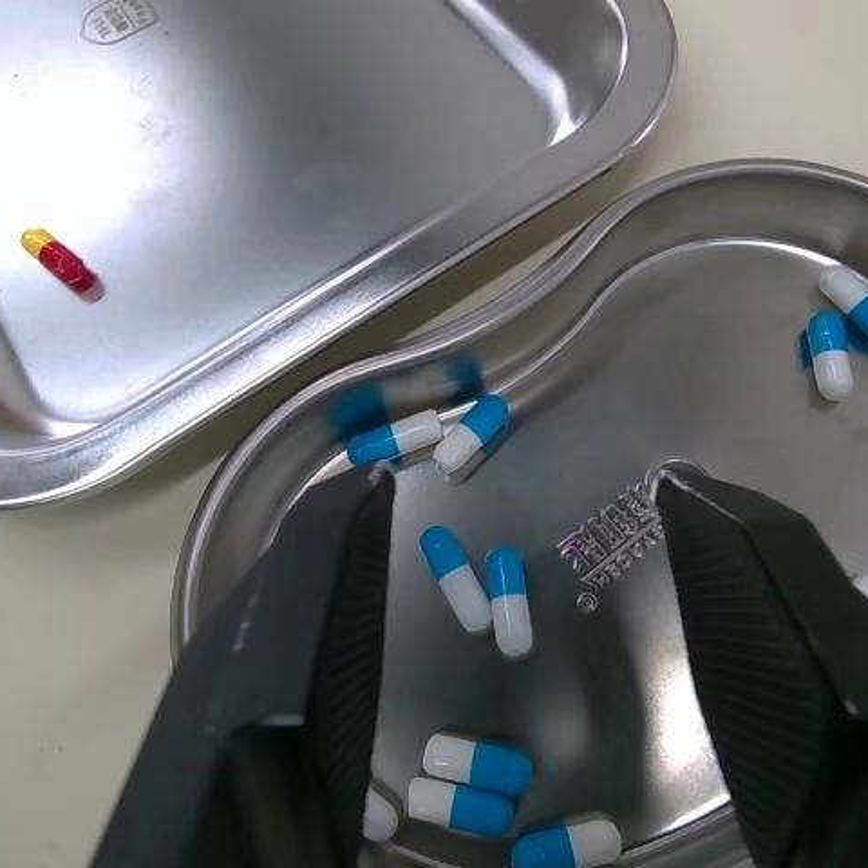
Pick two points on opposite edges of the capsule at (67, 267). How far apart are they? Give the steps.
True span ≈ 2.2 cm
Edge pixels: (26, 232), (91, 287)
Apparent span = √((91 − 26)² + (287 − 232)²) = 85 px
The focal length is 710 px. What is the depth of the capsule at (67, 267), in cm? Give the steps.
Depth = focal length × true span / apparent span = 710 × 2.2 / 85 = 18.4 cm
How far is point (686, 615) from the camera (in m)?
0.107
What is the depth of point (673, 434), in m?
0.156
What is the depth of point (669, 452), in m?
0.155
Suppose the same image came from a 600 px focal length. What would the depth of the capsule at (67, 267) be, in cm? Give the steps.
Depth = focal length × true span / apparent span = 600 × 2.2 / 85 = 15.5 cm
